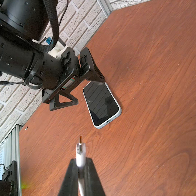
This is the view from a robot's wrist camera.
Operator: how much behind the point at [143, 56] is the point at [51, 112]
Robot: 0.124 meters.
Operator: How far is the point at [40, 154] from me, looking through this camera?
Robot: Approximately 0.365 meters.
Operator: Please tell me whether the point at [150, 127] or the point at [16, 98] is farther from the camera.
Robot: The point at [16, 98] is further.
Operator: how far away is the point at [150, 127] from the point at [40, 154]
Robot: Somewhere around 0.325 meters.
